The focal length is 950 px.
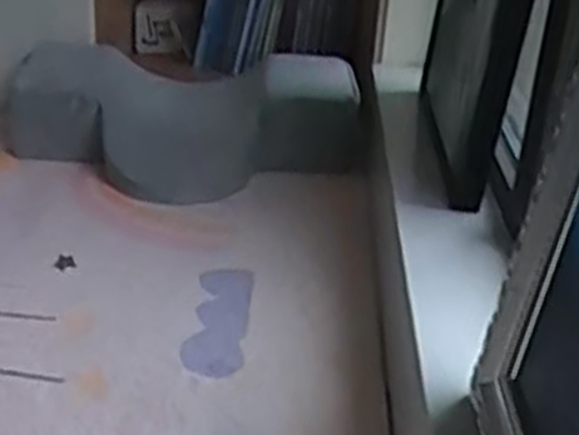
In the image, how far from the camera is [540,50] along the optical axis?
941 mm

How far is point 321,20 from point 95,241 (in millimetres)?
667

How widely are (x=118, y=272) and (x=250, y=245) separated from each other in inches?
7.42

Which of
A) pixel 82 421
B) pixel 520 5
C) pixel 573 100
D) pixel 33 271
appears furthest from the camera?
pixel 33 271

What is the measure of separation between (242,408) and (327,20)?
3.034 ft

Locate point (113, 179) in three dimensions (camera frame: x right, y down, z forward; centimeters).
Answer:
(-25.9, -5.5, 138.4)

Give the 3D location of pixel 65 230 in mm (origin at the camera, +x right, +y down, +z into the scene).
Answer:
(-286, 16, 1200)

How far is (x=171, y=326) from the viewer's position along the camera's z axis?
1.010 meters

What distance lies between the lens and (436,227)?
1.020 meters

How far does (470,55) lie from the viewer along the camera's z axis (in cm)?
114.8

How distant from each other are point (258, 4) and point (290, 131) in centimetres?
35.8

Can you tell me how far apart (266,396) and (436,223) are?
10.33 inches

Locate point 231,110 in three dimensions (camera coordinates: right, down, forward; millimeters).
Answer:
(-89, -161, 1445)

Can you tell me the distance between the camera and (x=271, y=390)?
93.6 cm

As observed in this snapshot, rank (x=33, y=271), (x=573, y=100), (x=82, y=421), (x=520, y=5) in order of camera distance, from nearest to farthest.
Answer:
(x=573, y=100), (x=82, y=421), (x=520, y=5), (x=33, y=271)

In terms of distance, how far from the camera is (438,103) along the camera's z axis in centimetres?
128.9

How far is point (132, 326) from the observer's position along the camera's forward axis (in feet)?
3.329

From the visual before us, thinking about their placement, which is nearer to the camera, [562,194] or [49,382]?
[562,194]

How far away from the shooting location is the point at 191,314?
1.045m

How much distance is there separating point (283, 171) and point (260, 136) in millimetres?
66

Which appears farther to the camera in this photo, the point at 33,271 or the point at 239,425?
the point at 33,271

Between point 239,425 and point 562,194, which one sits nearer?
point 562,194

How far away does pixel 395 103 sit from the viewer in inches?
59.44
